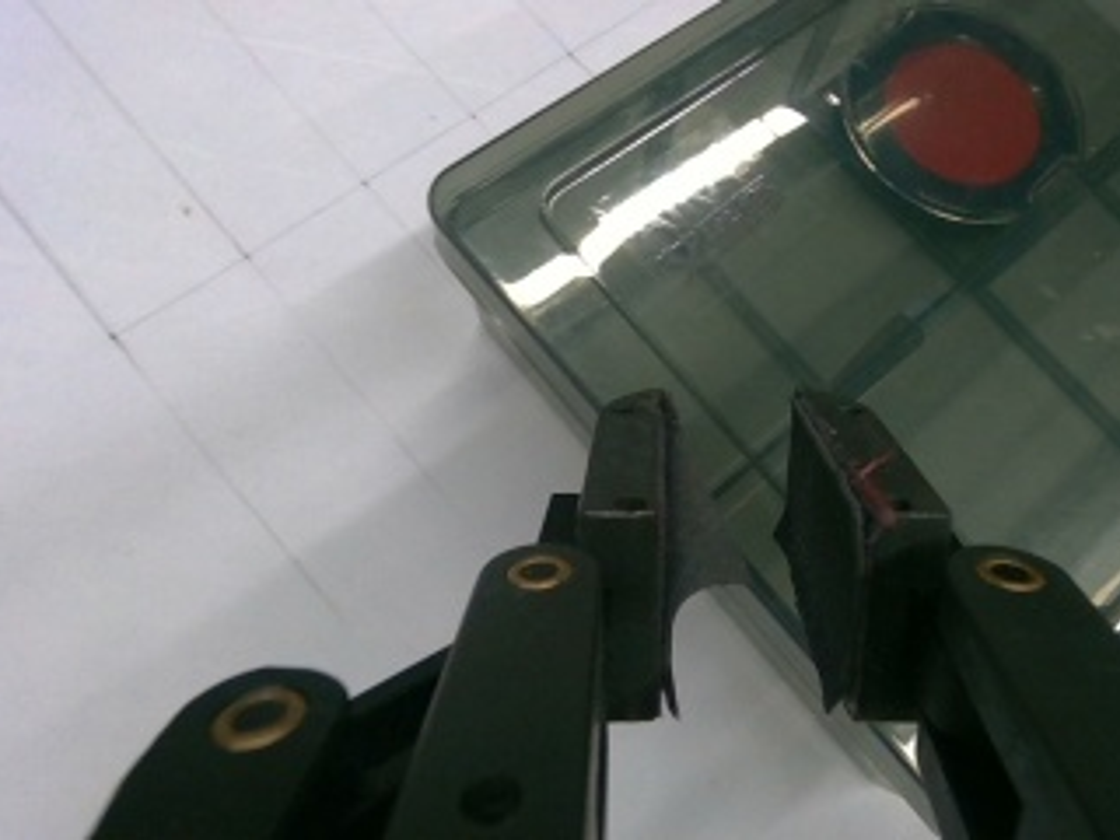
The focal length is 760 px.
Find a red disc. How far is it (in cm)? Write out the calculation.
Pixel: (960, 99)
Endpoints: (905, 56), (1021, 173)
Size in the image = sqrt((1021 - 905)**2 + (173 - 56)**2) = 165 px
True size ~ 4.0 cm
Distance from the camera = focal length * true size / size in the image = 760 * 4.0 / 165 = 18.4 cm
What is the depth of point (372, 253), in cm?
16.6
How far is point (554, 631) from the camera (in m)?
0.07
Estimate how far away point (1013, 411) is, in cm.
17.2
